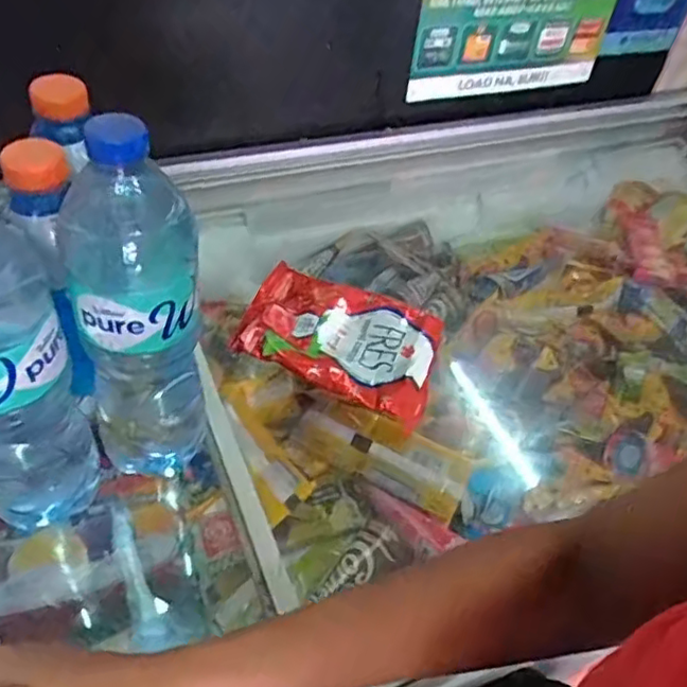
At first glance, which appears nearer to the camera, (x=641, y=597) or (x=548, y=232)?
(x=641, y=597)

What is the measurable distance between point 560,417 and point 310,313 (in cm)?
32.0

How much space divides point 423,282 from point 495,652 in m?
0.615

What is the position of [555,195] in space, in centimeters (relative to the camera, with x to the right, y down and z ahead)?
(33.4, -23.3, 105.2)

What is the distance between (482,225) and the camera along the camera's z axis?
1.086 m

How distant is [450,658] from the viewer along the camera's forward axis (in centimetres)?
33.5

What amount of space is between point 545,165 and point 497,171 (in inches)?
2.87

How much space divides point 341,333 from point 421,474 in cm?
16.5

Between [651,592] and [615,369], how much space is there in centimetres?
52.6

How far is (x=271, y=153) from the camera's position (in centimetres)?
83.4

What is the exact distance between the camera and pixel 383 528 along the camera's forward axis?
59.3 centimetres

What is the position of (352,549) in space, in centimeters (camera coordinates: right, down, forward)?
(0.8, 18.3, 59.2)

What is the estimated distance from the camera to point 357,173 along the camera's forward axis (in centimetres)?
91.0

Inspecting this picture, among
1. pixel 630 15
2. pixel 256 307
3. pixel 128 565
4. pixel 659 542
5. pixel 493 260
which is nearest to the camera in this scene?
pixel 659 542

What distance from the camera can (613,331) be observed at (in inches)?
33.83

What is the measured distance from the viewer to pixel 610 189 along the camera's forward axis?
1.080 meters

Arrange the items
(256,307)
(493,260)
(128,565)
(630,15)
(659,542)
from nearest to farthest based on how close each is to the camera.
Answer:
(659,542) < (128,565) < (256,307) < (630,15) < (493,260)

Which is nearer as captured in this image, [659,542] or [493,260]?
[659,542]

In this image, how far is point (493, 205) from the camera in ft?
3.437

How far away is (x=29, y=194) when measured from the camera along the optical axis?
1.438ft

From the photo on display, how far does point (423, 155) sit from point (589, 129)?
25.7cm

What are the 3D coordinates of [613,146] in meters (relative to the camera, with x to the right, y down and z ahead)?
(0.411, -0.299, 1.015)

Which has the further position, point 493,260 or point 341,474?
point 493,260
